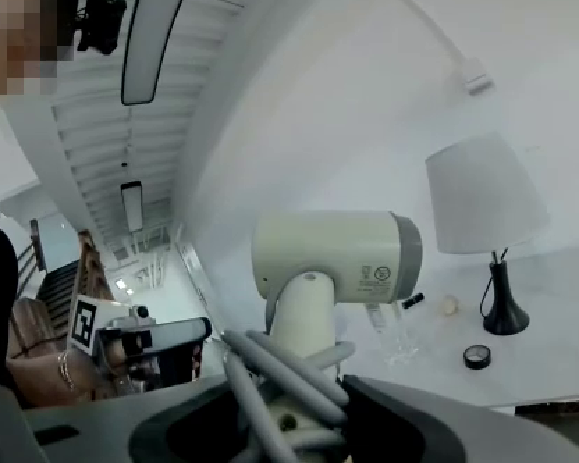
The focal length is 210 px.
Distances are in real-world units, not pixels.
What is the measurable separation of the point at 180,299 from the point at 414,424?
5.257 meters

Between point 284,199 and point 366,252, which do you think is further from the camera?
point 284,199

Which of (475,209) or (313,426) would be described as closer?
(313,426)

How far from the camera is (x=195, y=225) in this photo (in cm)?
261.5

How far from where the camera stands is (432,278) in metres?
0.693

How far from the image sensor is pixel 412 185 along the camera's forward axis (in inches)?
27.87

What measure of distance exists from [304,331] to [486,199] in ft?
1.069

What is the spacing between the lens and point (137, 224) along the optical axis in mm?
2647

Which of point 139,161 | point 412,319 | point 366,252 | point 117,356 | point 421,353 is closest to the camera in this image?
point 366,252

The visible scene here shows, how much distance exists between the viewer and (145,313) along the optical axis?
243 millimetres

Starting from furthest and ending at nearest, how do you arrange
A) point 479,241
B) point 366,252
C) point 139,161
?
1. point 139,161
2. point 479,241
3. point 366,252

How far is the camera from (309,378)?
7.5cm

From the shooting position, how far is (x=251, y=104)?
4.100ft

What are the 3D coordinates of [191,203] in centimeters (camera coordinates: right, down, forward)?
(-118.5, -36.3, 250.0)

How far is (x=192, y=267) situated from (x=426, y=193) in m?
3.516

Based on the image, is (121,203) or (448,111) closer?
(448,111)

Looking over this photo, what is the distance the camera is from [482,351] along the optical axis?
24.2 centimetres

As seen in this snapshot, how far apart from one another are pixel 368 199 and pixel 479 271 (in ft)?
1.660

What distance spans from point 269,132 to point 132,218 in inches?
90.68

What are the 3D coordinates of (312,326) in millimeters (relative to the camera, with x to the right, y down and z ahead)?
(12, 49, 102)

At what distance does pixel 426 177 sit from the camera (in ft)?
2.176

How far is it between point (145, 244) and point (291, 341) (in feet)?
15.867

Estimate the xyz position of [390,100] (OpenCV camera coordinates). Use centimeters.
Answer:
(35.2, -49.1, 68.9)
